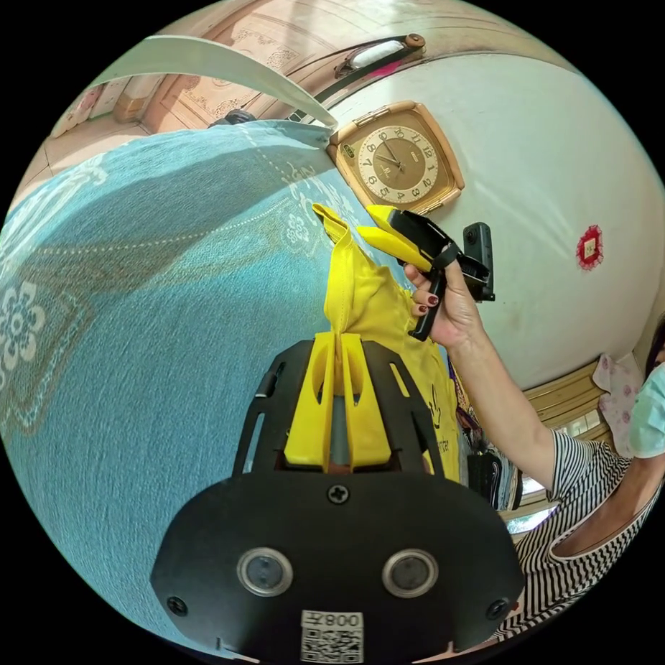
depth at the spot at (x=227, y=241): 0.15 meters
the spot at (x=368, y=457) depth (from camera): 0.06 meters
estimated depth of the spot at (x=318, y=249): 0.28 meters
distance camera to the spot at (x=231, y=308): 0.14 meters
